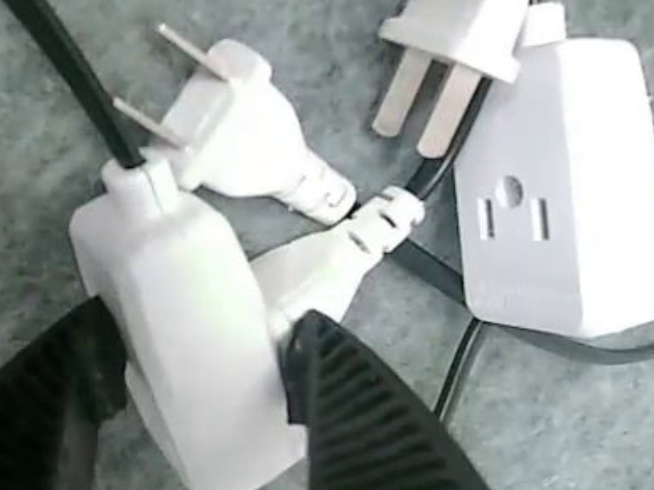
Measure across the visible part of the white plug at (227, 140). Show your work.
Actual span ≈ 2.4 cm
Edge pixels: (178, 178), (283, 97)
Span in pixels = √((283 − 178)² + (178 − 97)²) = 133 px
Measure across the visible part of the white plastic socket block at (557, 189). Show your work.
Actual span ≈ 6.6 cm
Edge pixels: (542, 6), (570, 335)
Span in pixels = √((570 − 542)² + (335 − 6)²) = 330 px
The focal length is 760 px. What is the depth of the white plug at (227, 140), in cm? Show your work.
Distance from the camera = focal length × actual span ÷ span in pixels = 760 × 2.4 ÷ 133 = 13.7 cm
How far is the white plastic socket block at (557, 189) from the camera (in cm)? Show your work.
Distance from the camera = focal length × actual span ÷ span in pixels = 760 × 6.6 ÷ 330 = 15.2 cm
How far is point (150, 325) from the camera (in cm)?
12.7
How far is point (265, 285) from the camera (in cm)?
15.1
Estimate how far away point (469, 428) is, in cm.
19.4
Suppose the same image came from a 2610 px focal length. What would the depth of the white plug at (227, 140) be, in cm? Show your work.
Distance from the camera = focal length × actual span ÷ span in pixels = 2610 × 2.4 ÷ 133 = 47.1 cm
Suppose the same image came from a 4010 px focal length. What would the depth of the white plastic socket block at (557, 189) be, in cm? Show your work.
Distance from the camera = focal length × actual span ÷ span in pixels = 4010 × 6.6 ÷ 330 = 80.2 cm
